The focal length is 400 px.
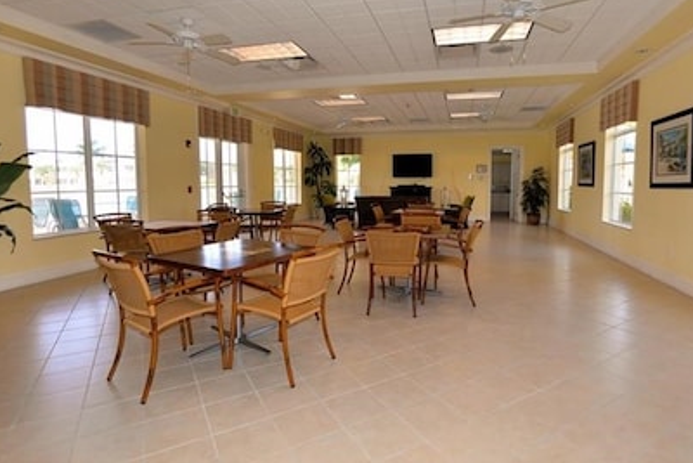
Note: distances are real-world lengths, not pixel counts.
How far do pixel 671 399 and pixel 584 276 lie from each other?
3146 mm

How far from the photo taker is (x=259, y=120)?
9464mm

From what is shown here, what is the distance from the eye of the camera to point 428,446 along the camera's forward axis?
1926 millimetres

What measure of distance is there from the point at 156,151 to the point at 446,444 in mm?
6372

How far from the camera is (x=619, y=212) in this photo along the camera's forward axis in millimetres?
6242

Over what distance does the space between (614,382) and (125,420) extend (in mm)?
2812

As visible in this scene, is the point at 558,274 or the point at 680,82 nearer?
the point at 680,82

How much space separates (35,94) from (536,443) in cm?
601

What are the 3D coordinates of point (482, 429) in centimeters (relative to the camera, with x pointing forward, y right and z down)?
(203, 70, 99)

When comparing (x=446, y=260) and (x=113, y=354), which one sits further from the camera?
(x=446, y=260)

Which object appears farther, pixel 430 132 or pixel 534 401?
pixel 430 132

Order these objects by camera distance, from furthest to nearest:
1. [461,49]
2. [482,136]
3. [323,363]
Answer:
[482,136] > [461,49] > [323,363]

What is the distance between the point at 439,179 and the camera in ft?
39.5

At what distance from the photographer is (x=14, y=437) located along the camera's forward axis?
2.11 m

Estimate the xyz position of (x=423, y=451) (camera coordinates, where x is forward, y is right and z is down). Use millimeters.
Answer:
(1891, 369, 1009)

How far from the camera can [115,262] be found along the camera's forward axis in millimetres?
2424

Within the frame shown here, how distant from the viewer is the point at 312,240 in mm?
4097

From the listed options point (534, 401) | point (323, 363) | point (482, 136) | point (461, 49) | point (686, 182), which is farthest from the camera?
point (482, 136)

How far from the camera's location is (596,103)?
678 cm

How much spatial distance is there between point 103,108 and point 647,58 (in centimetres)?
708

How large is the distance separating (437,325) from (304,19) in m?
3.37

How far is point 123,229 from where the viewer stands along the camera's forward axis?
440 cm

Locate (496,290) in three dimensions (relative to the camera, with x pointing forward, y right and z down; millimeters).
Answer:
(4517, 1742, 657)
